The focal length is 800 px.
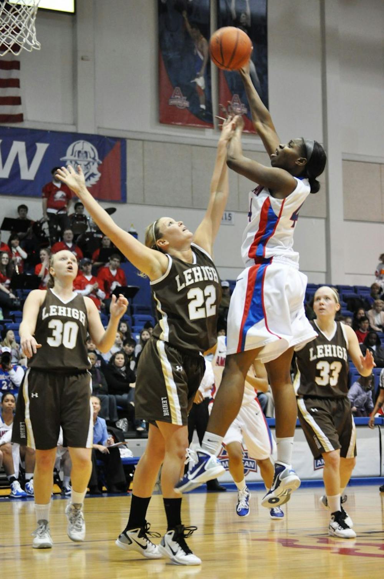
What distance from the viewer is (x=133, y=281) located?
1703 cm

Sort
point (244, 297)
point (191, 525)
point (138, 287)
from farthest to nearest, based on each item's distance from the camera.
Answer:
point (138, 287) → point (191, 525) → point (244, 297)

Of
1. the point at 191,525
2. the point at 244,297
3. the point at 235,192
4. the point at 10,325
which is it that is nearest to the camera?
the point at 244,297

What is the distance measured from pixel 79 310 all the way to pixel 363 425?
714cm

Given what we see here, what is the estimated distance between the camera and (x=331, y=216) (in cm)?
2005

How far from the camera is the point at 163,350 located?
4484 mm

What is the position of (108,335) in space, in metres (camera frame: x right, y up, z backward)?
(-0.57, -0.31, -5.41)

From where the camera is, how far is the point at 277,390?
15.1 ft

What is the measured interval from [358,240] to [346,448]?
47.5 ft

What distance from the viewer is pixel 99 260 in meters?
15.6

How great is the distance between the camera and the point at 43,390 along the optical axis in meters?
5.28

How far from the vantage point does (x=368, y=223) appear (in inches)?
810

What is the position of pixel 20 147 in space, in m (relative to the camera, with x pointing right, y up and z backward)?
(-3.61, 2.99, -16.80)

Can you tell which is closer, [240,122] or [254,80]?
[240,122]

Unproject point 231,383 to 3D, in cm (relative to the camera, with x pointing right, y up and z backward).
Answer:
(22, -51, -436)

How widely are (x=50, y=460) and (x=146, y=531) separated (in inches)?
36.6

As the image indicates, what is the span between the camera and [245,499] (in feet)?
24.0

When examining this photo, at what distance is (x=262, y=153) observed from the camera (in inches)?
782

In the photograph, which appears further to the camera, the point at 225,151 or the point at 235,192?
the point at 235,192

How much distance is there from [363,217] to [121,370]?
10455 millimetres

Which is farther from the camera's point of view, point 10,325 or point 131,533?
point 10,325

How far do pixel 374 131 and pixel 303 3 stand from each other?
148 inches

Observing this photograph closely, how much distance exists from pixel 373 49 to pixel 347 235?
5.10 metres
